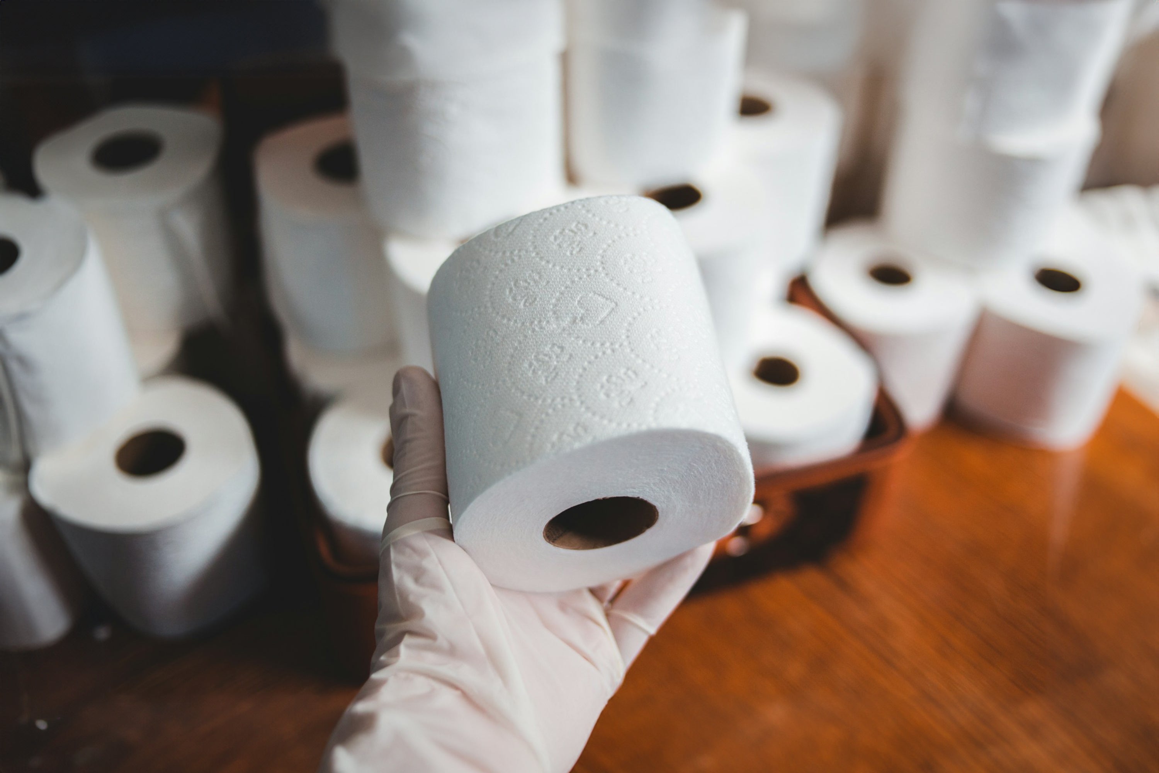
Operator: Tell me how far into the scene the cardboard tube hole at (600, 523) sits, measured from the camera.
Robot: around 430 mm
